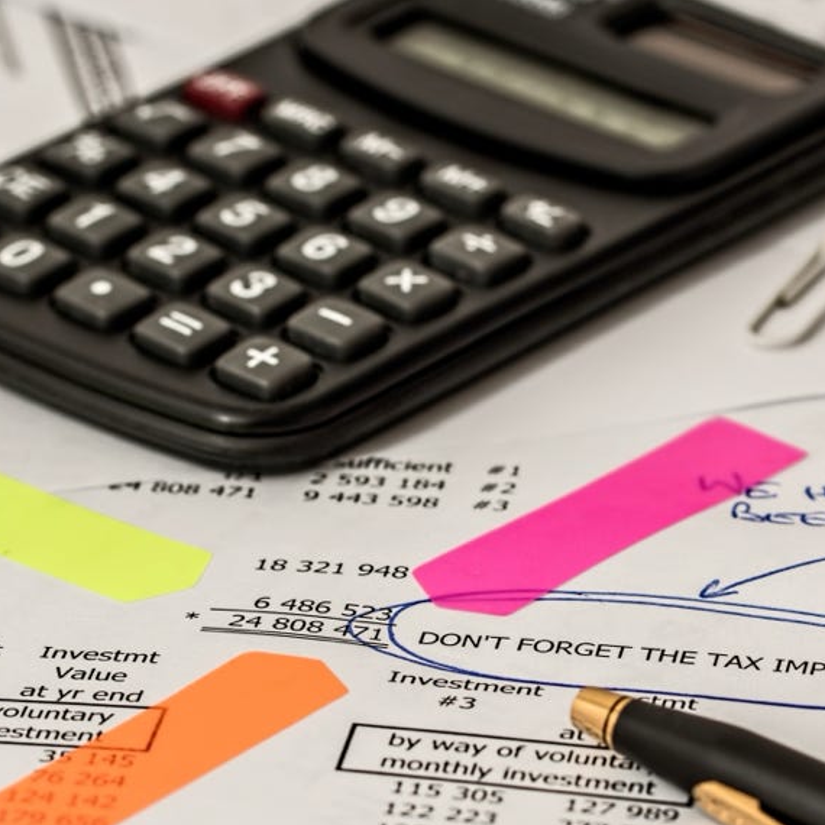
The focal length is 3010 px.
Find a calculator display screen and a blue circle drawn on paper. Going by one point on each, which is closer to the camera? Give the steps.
Calculator display screen: pixel (544, 84), depth ~ 46.2 cm
Blue circle drawn on paper: pixel (696, 607), depth ~ 37.4 cm
Depths: 37.4 < 46.2
Closer: blue circle drawn on paper
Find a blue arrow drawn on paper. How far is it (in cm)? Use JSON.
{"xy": [733, 586], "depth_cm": 37.8}
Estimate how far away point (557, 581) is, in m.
0.380
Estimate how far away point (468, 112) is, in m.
0.448
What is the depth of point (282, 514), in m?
0.393
